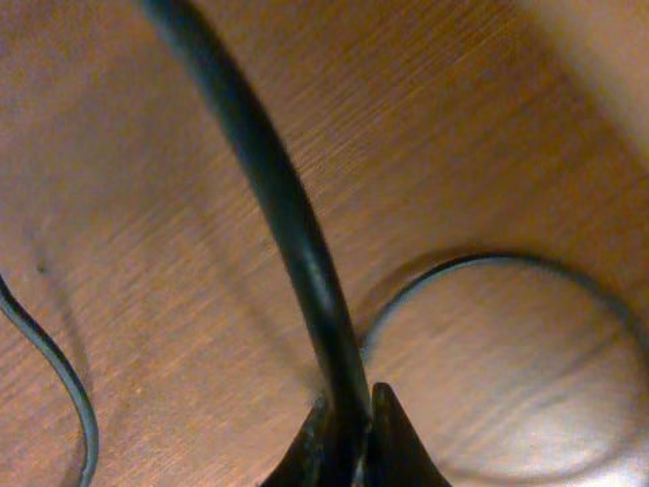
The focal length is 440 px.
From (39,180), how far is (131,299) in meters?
0.079

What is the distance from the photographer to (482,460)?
0.210m

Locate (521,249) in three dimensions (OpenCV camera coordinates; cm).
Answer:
(9.9, 0.3, 21.2)

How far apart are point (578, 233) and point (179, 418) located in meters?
0.221

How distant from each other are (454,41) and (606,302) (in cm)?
15.3

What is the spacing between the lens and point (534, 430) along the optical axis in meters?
0.208

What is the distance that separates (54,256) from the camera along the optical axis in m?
0.238

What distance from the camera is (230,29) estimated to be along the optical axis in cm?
23.2

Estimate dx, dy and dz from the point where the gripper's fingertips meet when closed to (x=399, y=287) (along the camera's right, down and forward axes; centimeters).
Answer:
(2.9, -1.3, 12.3)

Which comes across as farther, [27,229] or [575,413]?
[27,229]

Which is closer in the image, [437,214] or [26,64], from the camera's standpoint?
[437,214]

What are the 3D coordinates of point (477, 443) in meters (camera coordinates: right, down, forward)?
(0.076, 0.099, 0.211)

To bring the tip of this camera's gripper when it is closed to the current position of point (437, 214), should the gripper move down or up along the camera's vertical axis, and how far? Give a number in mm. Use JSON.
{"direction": "up", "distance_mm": 49}

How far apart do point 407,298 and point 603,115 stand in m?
0.136

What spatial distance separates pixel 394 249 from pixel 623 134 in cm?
13.0

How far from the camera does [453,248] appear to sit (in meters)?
0.215

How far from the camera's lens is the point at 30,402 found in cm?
23.6

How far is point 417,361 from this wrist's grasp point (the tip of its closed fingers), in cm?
12.9

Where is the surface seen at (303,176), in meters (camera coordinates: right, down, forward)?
(-0.010, -0.034, 0.225)

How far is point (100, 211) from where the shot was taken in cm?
23.6

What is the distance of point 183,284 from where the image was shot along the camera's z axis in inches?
9.05

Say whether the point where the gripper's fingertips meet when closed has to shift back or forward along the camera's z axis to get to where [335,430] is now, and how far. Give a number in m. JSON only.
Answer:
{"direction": "back", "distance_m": 0.024}

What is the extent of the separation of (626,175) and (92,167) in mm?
273

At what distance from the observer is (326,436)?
2.69 inches
